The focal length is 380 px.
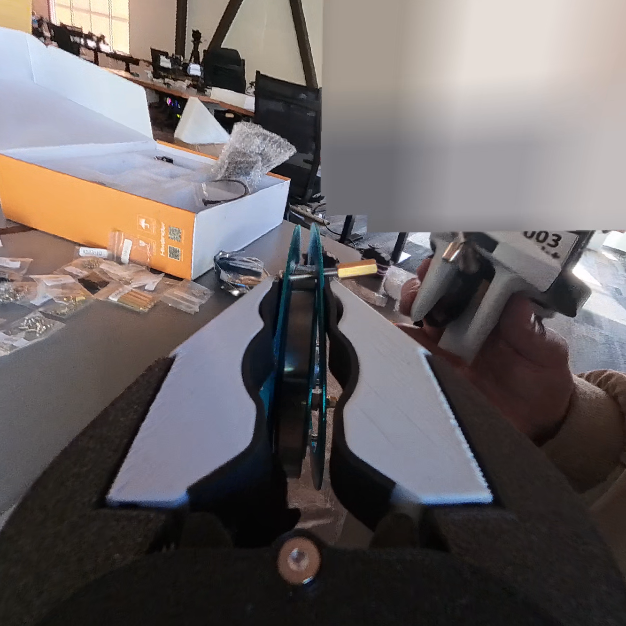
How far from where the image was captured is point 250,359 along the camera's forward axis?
0.310 feet

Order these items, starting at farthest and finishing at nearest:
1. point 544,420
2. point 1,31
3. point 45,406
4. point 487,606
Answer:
point 1,31, point 45,406, point 544,420, point 487,606

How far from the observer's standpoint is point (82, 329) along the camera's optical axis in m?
0.35

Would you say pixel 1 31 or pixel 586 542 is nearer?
pixel 586 542

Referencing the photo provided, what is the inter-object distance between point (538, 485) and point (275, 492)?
0.20 m

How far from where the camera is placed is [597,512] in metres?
0.23

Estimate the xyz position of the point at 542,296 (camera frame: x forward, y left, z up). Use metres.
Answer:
(0.194, -0.116, 0.009)

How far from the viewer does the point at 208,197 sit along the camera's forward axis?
0.58m

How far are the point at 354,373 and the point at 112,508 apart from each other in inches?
2.17

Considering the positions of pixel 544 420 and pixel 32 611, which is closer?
pixel 32 611

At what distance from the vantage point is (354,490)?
73mm

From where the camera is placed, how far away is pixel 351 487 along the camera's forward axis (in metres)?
0.07

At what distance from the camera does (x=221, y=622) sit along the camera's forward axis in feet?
0.15

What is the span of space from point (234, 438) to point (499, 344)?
20.1cm

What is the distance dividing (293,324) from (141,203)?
1.268 ft

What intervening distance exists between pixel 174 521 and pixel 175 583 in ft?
0.04

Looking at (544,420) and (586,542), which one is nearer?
(586,542)

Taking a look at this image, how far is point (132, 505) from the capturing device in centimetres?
6.1

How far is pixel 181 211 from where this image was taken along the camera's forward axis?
1.395 feet

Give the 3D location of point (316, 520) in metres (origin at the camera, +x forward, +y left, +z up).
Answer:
(0.246, -0.001, -0.135)

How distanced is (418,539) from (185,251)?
0.44 meters

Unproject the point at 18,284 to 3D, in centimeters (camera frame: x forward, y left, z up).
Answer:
(37.7, 30.0, 3.0)

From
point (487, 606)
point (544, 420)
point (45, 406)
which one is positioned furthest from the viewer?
point (45, 406)
